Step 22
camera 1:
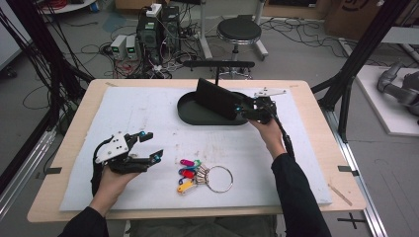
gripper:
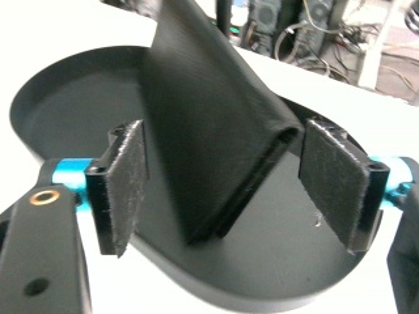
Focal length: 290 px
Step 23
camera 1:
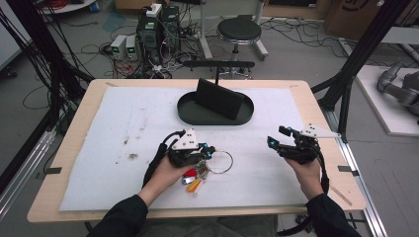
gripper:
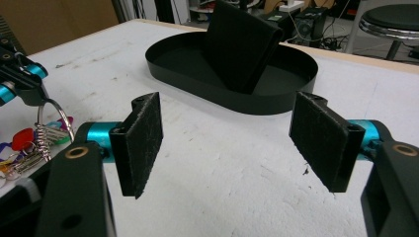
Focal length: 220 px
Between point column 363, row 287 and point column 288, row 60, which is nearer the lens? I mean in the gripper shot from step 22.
From the camera's viewpoint, the closer of point column 288, row 60 and point column 363, row 287 is point column 363, row 287.
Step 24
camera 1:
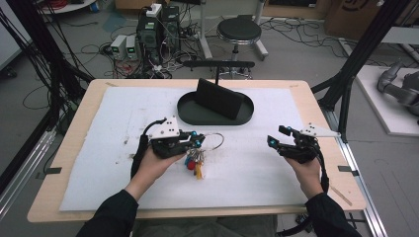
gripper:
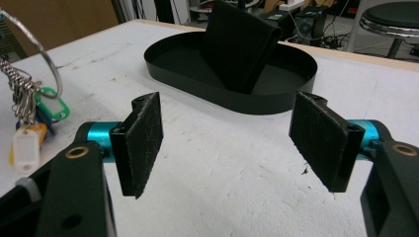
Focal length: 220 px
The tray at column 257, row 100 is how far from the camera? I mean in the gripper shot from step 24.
The distance from the camera to the tray at column 257, row 100 comes out to 0.252 meters.
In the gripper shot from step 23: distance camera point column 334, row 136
Along the camera's viewing axis, point column 334, row 136 is 0.079 meters out.
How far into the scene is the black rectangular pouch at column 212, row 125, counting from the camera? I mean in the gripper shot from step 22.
The z-distance from the camera to the black rectangular pouch at column 212, row 125 is 0.166 meters.
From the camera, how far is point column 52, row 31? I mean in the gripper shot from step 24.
The scene depth at point column 52, row 31 is 1.532 meters.
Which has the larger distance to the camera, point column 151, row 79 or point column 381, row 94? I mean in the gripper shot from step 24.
Of point column 151, row 79 and point column 381, row 94, the camera is farther from point column 151, row 79.
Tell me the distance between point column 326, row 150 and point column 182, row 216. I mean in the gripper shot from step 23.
The direct distance between point column 326, row 150 and point column 182, row 216 works out to 0.136 meters.
